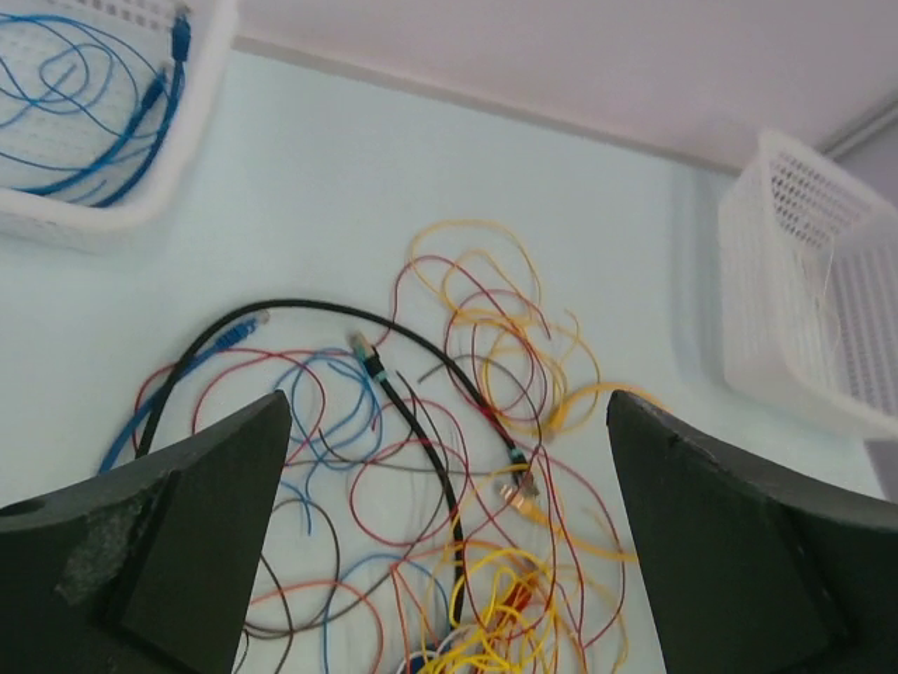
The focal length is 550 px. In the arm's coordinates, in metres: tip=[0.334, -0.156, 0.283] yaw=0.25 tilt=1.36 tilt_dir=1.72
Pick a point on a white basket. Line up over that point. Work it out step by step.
White basket: at (73, 218)
Where the gripper would land: (290, 528)
Error right in the image ≈ -0.147 m
Error up in the image ≈ 0.138 m
Image right, in the arm's axes = (cos(yaw), sin(yaw)) = (cos(0.25), sin(0.25)) = (0.969, 0.247)
Image up, in the arm's axes = (-sin(yaw), cos(yaw)) = (-0.247, 0.969)
Move = error right * image right + error up * image up = -0.147 * (0.969, 0.247) + 0.138 * (-0.247, 0.969) = (-0.177, 0.097) m
Target = tip + move = (0.334, -0.156) + (-0.177, 0.097) = (0.157, -0.059) m
Distance to move = sqrt((-0.177)^2 + 0.097^2) = 0.202 m
Lined up before the move (within 0.02 m)? 0.202 >= 0.02, so no
